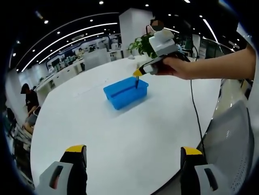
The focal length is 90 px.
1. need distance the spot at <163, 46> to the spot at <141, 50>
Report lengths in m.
Just about 0.543 m.
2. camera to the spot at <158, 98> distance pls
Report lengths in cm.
Around 36.3 cm.
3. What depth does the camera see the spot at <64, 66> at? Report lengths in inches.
Maybe 120.4 in.
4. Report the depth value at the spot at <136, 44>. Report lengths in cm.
I'd say 58.5 cm.
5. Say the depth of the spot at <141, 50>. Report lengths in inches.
Estimated at 24.7 in.
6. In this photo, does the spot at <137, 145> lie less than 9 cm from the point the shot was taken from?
No
